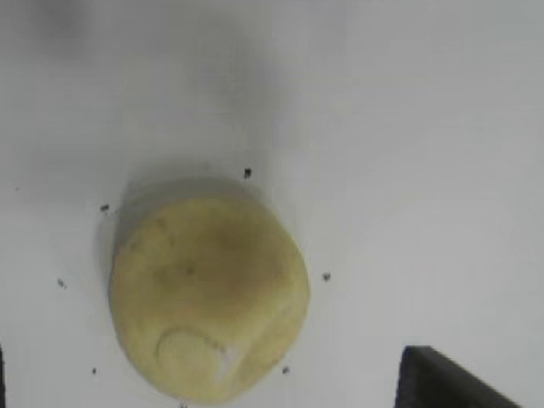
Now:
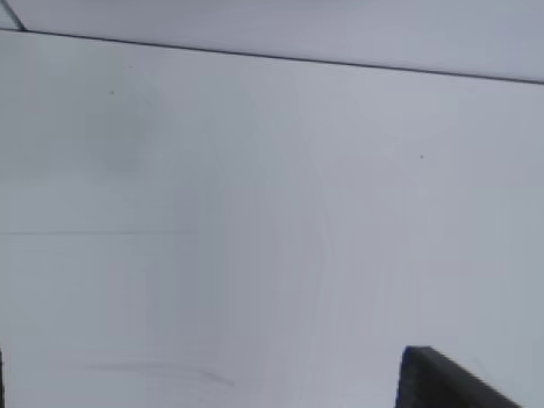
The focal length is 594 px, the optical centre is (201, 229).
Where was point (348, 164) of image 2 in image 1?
out of view
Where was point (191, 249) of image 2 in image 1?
out of view
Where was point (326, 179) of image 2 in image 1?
out of view
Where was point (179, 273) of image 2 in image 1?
out of view
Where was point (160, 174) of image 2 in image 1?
out of view
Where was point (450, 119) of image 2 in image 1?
out of view
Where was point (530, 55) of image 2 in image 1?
out of view
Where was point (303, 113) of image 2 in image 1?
out of view
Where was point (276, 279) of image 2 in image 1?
out of view
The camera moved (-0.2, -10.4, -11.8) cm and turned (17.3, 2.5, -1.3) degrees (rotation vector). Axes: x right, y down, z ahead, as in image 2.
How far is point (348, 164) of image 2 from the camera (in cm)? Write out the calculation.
In image 1: out of view, so can't triangulate
Depth by eye: about 31.7 cm
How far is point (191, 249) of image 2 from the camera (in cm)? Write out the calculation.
In image 1: out of view, so can't triangulate
Depth by eye: about 31.0 cm
